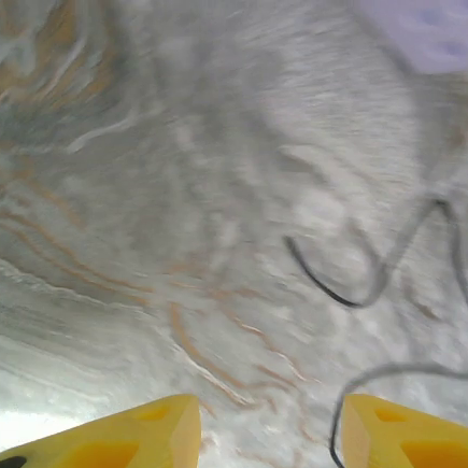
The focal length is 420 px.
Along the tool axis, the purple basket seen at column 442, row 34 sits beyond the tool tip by 7.3 cm.
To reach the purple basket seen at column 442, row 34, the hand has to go right.
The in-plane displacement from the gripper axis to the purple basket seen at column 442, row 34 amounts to 5.1 cm right and 7.8 cm up.
